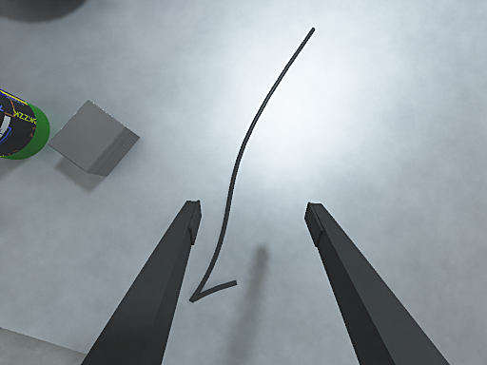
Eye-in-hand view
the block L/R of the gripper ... Left
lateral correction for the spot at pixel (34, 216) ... Left
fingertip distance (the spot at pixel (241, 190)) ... 7 cm
